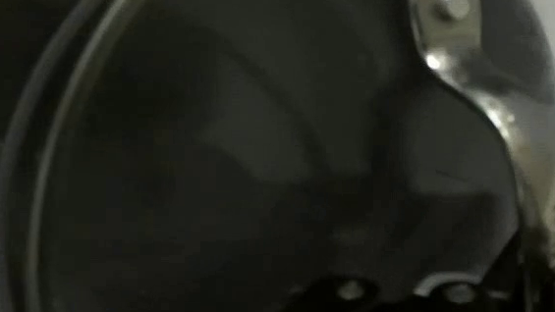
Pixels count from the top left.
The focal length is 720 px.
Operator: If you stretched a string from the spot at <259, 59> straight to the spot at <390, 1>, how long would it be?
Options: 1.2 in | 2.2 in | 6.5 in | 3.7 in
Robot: 1.2 in
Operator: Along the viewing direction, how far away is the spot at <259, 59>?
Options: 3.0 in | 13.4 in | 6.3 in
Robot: 6.3 in
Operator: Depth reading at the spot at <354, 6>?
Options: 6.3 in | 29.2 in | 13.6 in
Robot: 6.3 in
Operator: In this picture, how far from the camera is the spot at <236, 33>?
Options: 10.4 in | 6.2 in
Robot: 6.2 in
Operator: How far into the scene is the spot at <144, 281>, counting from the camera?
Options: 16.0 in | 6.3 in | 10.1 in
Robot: 6.3 in
